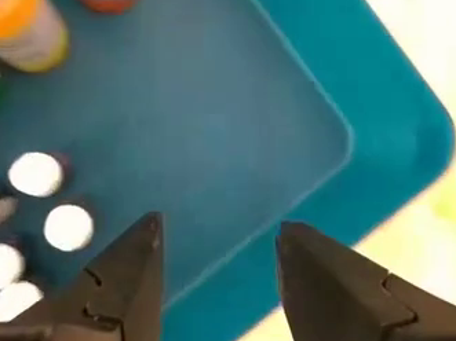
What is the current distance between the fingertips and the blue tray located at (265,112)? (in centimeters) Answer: 13.0 centimeters
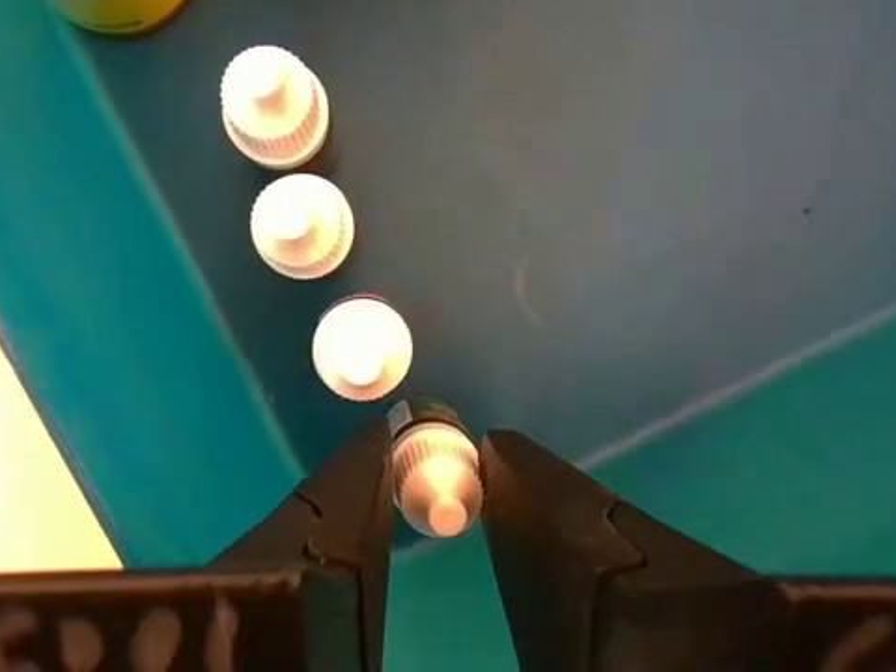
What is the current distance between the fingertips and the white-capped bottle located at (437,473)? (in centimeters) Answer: 1.3 centimeters
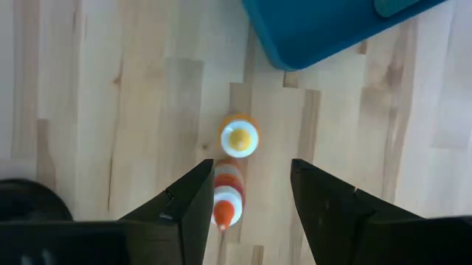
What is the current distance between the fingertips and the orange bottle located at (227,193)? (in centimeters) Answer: 7.3 centimeters
